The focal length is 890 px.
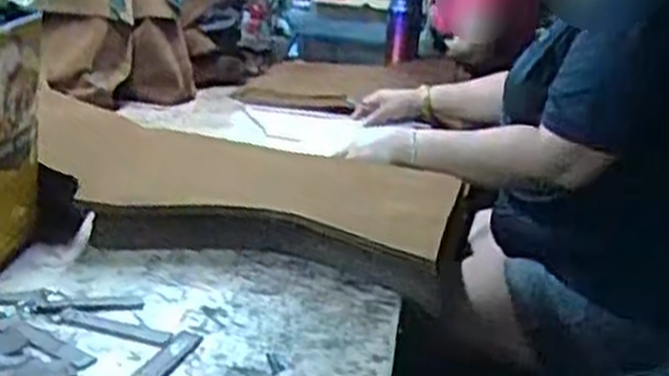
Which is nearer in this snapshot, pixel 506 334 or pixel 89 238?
pixel 89 238

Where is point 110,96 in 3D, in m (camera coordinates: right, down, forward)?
(-0.393, -0.161, 1.543)

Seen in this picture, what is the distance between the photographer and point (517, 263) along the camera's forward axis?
1.385 m

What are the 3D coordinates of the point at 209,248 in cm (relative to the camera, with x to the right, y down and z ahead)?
(-14.0, 6.8, 98.5)

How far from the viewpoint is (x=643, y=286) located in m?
1.420

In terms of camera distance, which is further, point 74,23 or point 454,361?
point 74,23

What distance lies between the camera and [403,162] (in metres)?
1.266

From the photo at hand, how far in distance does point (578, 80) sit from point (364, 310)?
2.024ft

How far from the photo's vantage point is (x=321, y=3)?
2.712 m

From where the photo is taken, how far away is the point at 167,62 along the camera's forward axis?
178.7 centimetres

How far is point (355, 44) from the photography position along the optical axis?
257.9 centimetres

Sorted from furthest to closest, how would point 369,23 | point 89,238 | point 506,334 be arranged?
point 369,23
point 506,334
point 89,238

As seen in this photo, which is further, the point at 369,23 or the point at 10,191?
the point at 369,23

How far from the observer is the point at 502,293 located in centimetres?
140.3

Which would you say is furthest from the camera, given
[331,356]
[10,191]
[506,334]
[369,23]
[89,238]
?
[369,23]

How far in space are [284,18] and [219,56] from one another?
70.0 cm

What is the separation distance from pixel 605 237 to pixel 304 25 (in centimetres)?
150.8

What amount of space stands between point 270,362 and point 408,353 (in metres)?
0.704

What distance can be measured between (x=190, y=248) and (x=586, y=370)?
0.719 m

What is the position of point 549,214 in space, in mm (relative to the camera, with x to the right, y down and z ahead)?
(308, 39, 1301)

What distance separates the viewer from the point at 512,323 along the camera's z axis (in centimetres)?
139.9

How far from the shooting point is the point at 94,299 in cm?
81.2

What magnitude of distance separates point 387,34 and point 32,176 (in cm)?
172.2
